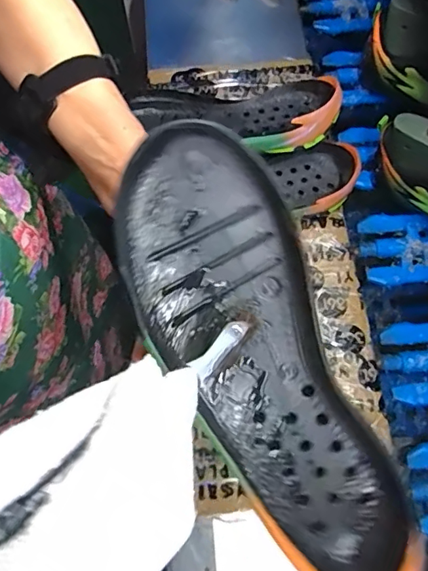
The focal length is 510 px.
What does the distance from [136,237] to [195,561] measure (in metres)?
0.39

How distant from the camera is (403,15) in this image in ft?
2.04

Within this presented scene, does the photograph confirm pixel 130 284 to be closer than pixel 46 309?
Yes

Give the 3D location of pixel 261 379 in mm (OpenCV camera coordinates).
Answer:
(28, 53, 313)

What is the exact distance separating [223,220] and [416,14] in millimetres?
508

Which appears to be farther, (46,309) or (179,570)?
(179,570)

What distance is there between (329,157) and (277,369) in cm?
38.7

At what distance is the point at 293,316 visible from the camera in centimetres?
30.8

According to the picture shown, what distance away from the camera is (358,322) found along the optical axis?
23.60 inches

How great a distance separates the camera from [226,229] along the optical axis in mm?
297

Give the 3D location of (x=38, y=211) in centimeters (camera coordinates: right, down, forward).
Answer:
(-14.9, -6.7, 42.4)

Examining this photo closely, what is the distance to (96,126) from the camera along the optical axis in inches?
14.09

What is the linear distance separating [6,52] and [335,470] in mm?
368

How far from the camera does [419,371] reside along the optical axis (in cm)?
61.7

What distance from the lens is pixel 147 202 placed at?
0.934ft

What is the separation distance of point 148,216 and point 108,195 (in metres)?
0.09

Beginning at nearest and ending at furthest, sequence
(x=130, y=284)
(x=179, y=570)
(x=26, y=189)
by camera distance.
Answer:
(x=130, y=284), (x=26, y=189), (x=179, y=570)

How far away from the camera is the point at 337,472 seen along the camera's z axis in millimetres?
328

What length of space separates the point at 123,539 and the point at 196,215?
0.535ft

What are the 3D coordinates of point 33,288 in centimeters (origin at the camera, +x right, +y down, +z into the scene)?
(-14.5, -0.2, 40.8)

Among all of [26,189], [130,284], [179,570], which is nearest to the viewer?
[130,284]

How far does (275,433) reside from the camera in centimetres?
31.6
